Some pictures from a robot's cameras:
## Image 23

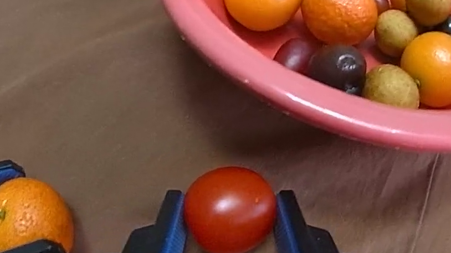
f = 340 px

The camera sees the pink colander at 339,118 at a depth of 8.5 centimeters.
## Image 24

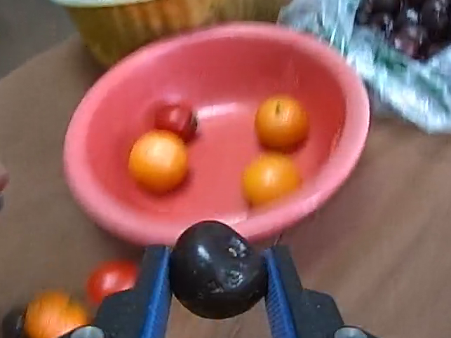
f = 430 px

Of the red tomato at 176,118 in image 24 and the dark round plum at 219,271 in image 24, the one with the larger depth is the red tomato.
